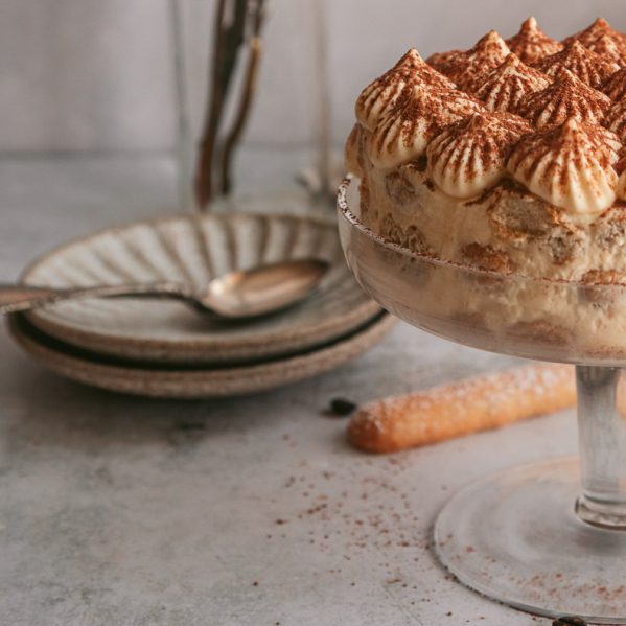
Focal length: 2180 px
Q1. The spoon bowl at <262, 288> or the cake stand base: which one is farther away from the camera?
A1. For the spoon bowl at <262, 288> versus the cake stand base, the deeper object is the spoon bowl.

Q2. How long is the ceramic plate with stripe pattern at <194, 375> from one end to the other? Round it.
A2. The overall length of the ceramic plate with stripe pattern at <194, 375> works out to 14 cm.

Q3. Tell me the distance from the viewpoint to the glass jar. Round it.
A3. The distance from the camera to the glass jar is 106 cm.

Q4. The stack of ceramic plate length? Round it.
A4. From one end to the other, the stack of ceramic plate is roughly 15 cm.

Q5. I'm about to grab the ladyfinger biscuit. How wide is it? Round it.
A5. For the ladyfinger biscuit, the width is 2 cm.

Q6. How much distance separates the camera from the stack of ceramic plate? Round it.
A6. From the lens, the stack of ceramic plate is about 89 cm away.

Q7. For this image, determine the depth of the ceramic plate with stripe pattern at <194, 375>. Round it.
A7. The camera's distance to the ceramic plate with stripe pattern at <194, 375> comes out to 83 cm.

